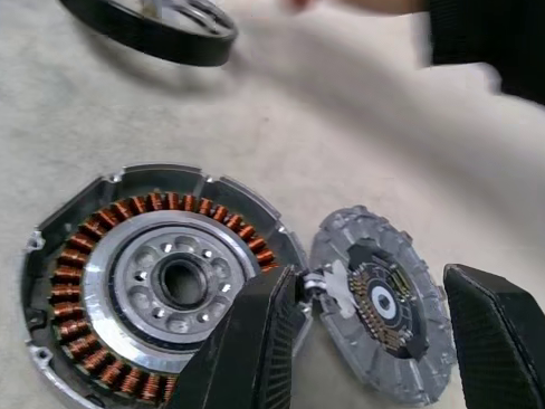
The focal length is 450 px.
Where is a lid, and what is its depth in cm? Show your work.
Pixel: (383, 315)
Edges: (328, 215), (437, 399)
Apparent size = sqrt((437 - 328)^2 + (399 - 215)^2) = 214 px
Real size ≈ 8.6 cm
Depth = focal length * real size / apparent size = 450 * 8.6 / 214 = 18.1 cm
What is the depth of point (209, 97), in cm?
22.3
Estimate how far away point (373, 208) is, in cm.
24.0
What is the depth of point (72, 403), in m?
0.122
